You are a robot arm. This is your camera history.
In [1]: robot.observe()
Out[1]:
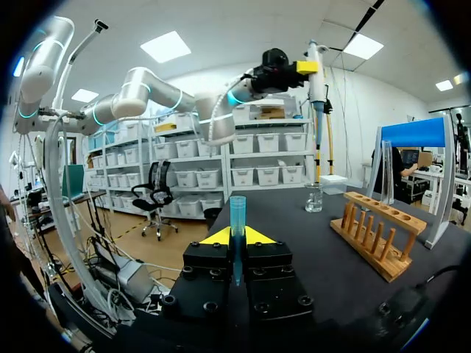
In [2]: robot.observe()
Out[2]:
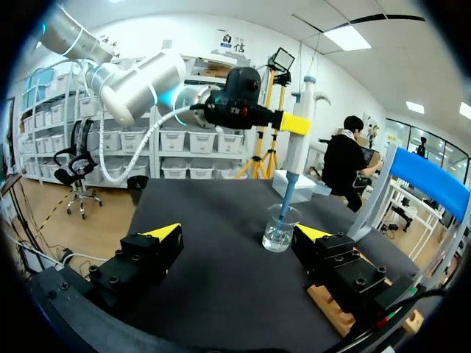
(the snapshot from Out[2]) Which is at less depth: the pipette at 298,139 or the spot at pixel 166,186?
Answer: The pipette at 298,139
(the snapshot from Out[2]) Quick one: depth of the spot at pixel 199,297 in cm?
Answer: 17 cm
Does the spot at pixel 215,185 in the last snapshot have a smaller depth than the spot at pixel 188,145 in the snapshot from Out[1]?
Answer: Yep
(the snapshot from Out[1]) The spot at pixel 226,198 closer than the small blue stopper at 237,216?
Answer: Nope
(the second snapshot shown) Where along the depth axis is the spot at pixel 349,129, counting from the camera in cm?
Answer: 122 cm
